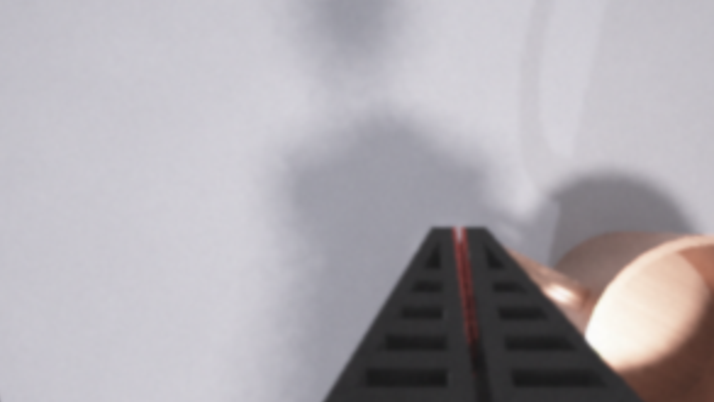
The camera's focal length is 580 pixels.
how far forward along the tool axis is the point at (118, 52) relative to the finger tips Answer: Still 0.208 meters.
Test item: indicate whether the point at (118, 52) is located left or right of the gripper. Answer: The point at (118, 52)? left.
